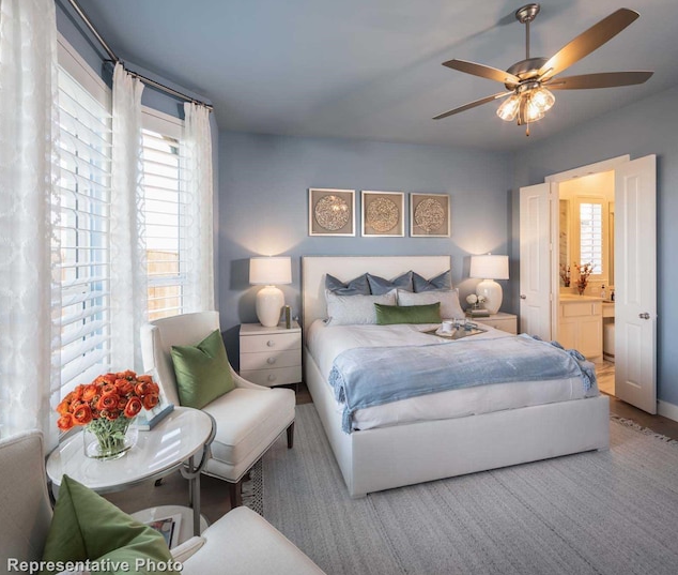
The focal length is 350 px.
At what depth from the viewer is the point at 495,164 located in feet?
15.0

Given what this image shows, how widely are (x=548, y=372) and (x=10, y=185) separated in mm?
2869

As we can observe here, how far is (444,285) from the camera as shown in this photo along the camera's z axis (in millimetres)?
4145

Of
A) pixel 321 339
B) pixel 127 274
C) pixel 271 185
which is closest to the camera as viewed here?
pixel 127 274

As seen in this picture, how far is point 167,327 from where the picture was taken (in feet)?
7.41

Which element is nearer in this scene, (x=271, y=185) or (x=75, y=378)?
(x=75, y=378)

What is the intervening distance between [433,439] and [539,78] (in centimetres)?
214

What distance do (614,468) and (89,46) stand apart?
4.10 m

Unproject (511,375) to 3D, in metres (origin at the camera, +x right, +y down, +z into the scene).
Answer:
(1.08, 0.55, 2.19)

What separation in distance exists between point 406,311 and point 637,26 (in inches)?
100

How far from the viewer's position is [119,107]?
220cm

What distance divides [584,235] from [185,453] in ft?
19.2

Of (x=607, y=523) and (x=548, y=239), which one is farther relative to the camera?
(x=548, y=239)

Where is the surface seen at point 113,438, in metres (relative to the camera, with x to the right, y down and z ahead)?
(-0.87, 0.58, 1.34)

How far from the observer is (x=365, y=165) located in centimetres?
418

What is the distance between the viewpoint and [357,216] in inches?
165

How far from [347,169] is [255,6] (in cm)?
224

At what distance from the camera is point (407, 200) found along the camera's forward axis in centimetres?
434

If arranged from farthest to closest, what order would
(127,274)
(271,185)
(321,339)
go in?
(271,185)
(321,339)
(127,274)

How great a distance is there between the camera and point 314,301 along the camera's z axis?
13.1ft

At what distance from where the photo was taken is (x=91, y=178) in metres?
2.11

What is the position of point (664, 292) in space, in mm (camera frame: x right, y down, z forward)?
(2806, 46, 3020)

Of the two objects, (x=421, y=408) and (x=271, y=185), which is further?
(x=271, y=185)
